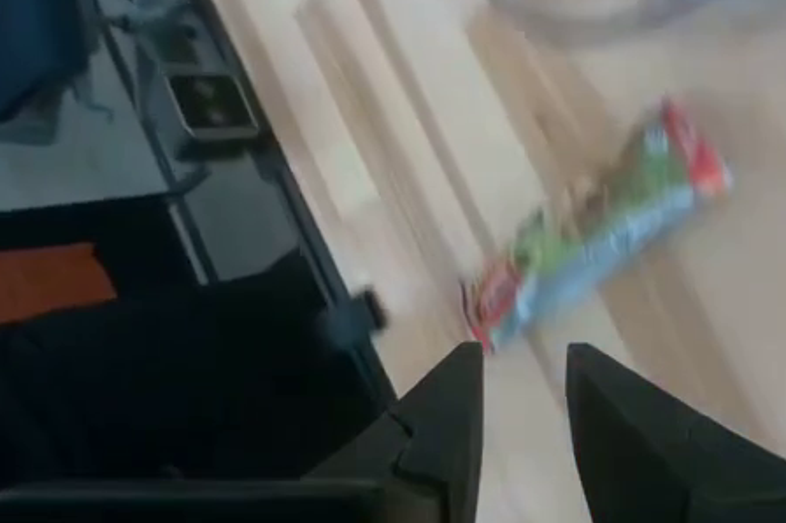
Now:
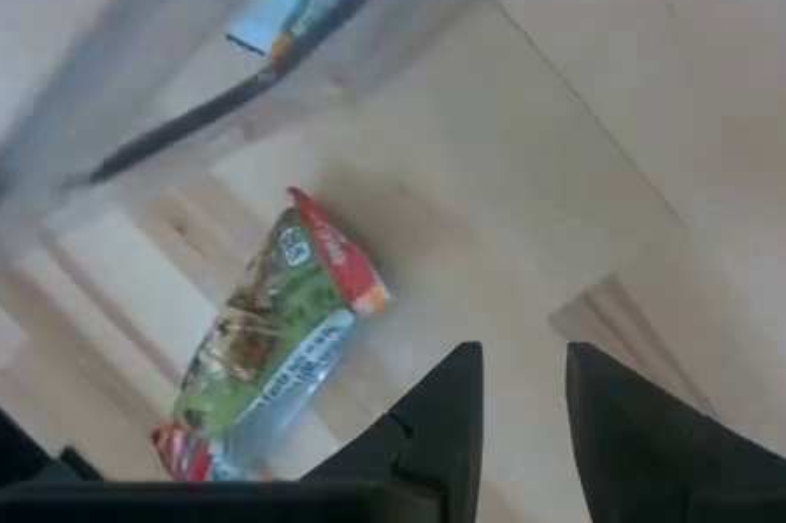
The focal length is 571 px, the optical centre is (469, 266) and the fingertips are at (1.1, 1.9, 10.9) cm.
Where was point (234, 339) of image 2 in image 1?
[578, 202]
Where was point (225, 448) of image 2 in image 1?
[533, 295]
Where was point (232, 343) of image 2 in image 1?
[576, 205]
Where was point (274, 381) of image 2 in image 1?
[598, 244]
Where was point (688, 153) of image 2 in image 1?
out of view
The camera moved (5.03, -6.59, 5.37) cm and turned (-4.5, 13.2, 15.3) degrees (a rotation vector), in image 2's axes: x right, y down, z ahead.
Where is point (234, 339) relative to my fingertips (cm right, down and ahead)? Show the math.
In image 1: (578, 202)
Lens distortion: small
With the camera's turn undone = (578, 202) rotated by (4.5, -13.2, -15.3) degrees = (421, 148)
Parallax in y = 148 − 339 = -191 px
Pixels from centre = 148 − 266 = -118 px
Depth = (focal length × move down − pixels from centre × move ahead) ÷ parallax = (571 × (-6.59) − (-118) × 5.37) ÷ (-191) = (-3762.89 − (-633.66)) ÷ (-191) = -3129.23 ÷ (-191) = 16.4 cm
Right of the camera = (x − centre x) × depth ÷ focal length = (234 − 469) × 16.4 ÷ 571 = -6.7 cm
Down from the camera = (y − centre y) × depth ÷ focal length = (339 − 266) × 16.4 ÷ 571 = 2.1 cm
Offset = (right, down, depth) − fingertips = (-6.7, 2.1, 16.4) − (1.1, 1.9, 10.9) = (-7.8, 0.2, 5.5) cm
Between the fingers? no
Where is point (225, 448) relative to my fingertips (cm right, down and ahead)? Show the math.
In image 1: (533, 295)
Lens distortion: small
With the camera's turn undone = (533, 295) rotated by (4.5, -13.2, -15.3) degrees = (402, 250)
Parallax in y = 250 − 448 = -198 px
Pixels from centre = 250 − 266 = -16 px
Depth = (focal length × move down − pixels from centre × move ahead) ÷ parallax = (571 × (-6.59) − (-16) × 5.37) ÷ (-198) = (-3762.89 − (-85.92)) ÷ (-198) = -3676.97 ÷ (-198) = 18.6 cm
Right of the camera = (x − centre x) × depth ÷ focal length = (225 − 469) × 18.6 ÷ 571 = -7.9 cm
Down from the camera = (y − centre y) × depth ÷ focal length = (448 − 266) × 18.6 ÷ 571 = 5.9 cm
Offset = (right, down, depth) − fingertips = (-7.9, 5.9, 18.6) − (1.1, 1.9, 10.9) = (-9.0, 4.0, 7.7) cm
Between the fingers? no
